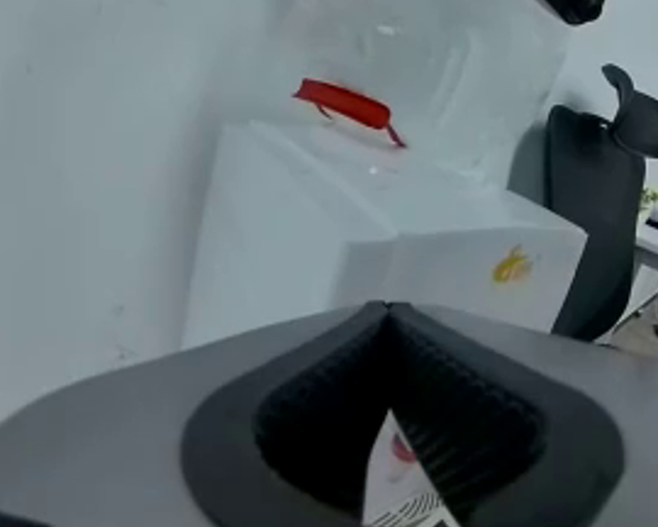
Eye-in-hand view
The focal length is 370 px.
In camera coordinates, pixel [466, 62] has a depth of 7.8 in.
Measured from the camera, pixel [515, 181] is 26.1 in away.
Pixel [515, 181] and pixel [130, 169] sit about 25.7 in from each other.
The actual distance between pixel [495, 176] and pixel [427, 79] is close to 20.1 in.
